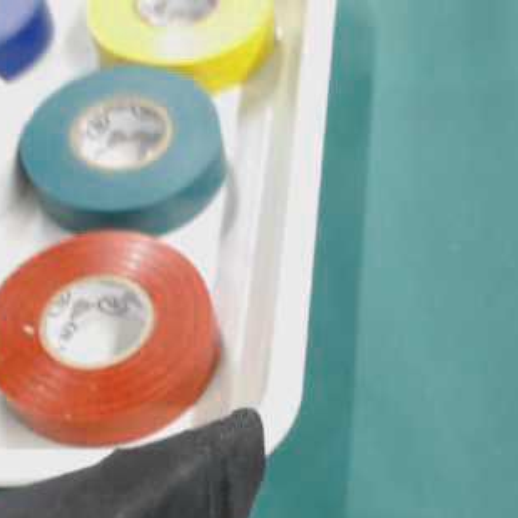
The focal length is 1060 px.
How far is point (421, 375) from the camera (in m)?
0.36
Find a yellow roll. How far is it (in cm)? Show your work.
Position in the image: (209, 40)
Edges: (97, 45), (273, 45)
Span in the image = 273 - 97 = 176 px
Real span ≈ 7.0 cm
Distance from the camera = focal length * real span / span in the image = 1060 * 7.0 / 176 = 42.2 cm
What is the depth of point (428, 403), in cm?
35.7
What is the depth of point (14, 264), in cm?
38.7
